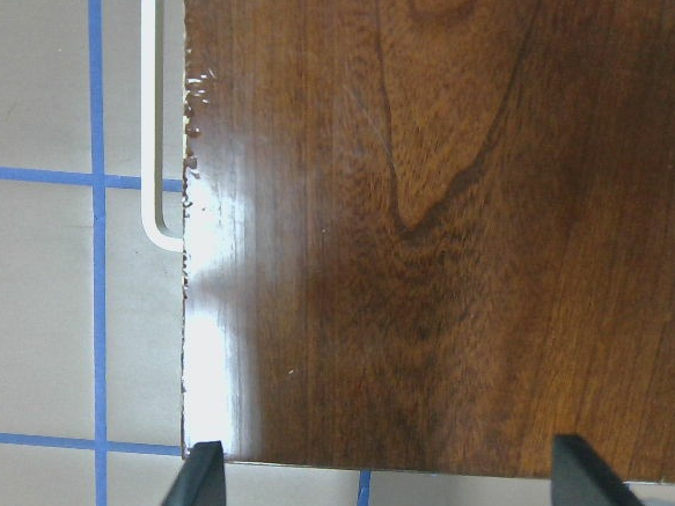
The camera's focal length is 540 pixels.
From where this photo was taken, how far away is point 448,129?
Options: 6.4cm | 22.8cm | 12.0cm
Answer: 22.8cm
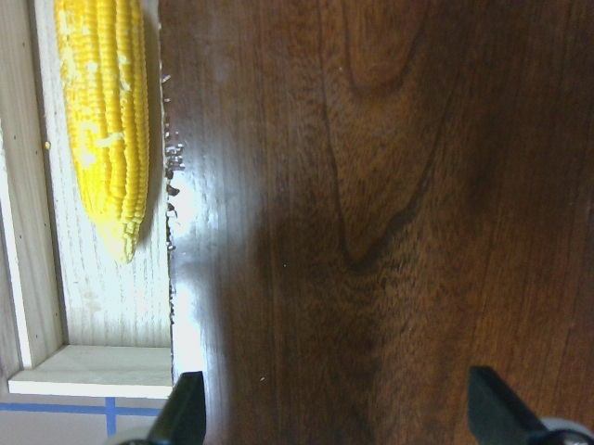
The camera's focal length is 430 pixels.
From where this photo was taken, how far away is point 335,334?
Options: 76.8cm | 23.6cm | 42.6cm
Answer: 23.6cm
